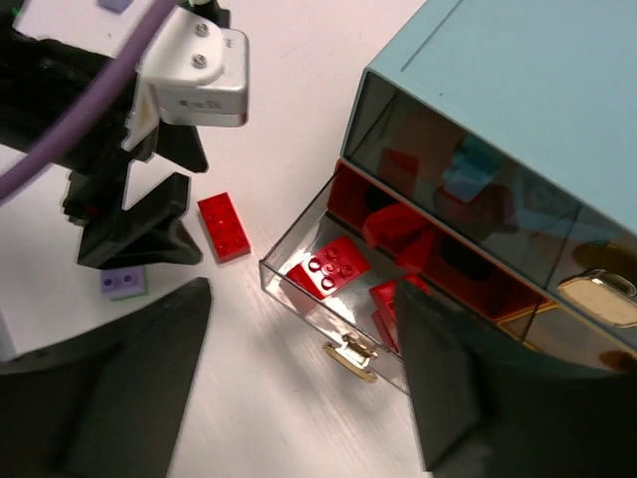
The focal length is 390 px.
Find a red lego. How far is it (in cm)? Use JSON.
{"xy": [229, 239], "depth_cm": 37.3}
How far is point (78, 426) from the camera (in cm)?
6.8
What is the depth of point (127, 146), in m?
0.195
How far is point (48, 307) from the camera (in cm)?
34.8
